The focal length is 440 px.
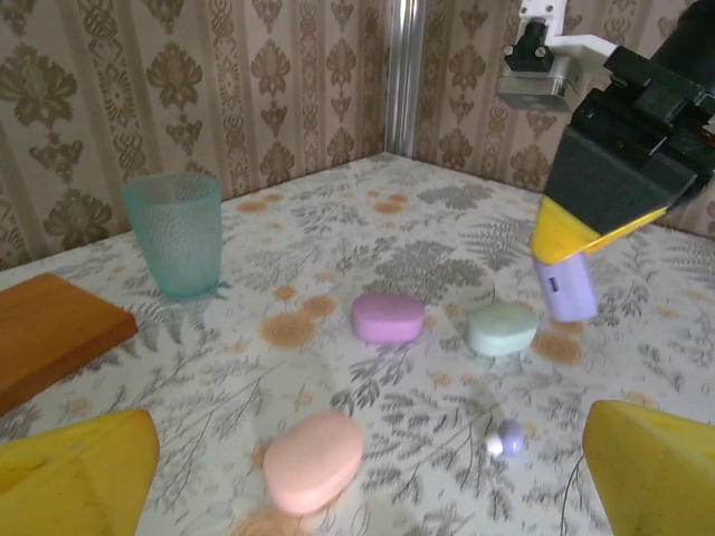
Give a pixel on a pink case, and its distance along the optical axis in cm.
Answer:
(315, 459), 22.9 cm

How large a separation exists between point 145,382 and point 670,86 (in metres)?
0.35

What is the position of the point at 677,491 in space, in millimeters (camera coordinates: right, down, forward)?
(48, 34, 66)

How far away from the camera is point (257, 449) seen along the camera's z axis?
263mm

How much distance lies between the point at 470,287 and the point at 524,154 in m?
0.39

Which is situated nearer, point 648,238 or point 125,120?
point 125,120

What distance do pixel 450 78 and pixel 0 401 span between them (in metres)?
0.74

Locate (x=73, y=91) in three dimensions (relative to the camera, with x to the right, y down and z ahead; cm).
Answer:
(-28.8, -17.8, 43.0)

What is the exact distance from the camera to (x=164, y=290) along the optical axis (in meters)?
0.39

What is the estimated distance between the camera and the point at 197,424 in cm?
27.6

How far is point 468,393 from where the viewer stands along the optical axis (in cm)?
30.8

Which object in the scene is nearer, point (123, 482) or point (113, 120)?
point (123, 482)

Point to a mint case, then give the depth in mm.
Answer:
(503, 328), 333 mm

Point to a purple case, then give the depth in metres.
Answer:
[389,318], 0.338 metres

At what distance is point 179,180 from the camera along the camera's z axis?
1.292 feet

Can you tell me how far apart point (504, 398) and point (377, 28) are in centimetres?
65.0

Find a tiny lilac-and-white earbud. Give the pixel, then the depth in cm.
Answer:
[506, 439], 26.1 cm

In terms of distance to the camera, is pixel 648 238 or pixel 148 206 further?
pixel 648 238

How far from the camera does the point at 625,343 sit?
363mm

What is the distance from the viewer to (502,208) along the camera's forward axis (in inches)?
23.98

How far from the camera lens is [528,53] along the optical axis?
23.9cm
